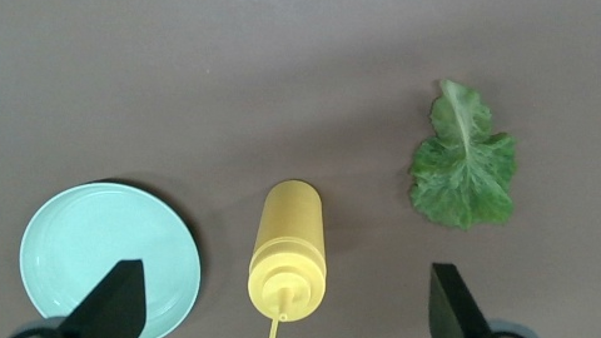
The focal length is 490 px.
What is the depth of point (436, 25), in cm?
50.9
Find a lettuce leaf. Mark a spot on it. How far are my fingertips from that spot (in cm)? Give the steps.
Where the fingertips would meet: pixel (292, 275), depth ≈ 16.4 cm
Lettuce leaf: pixel (465, 165), depth ≈ 51.7 cm
Ahead = object depth - fingertip depth = 51.7 - 16.4 = 35.3 cm
Right of the fingertips ≈ 16.1 cm
Down from the fingertips ≈ 1.2 cm
Distance = √(ahead² + right² + down²) = √(35.3² + 16.1² + 1.2²) = 38.8 cm
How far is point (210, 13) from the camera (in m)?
0.506
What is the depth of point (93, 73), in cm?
51.8
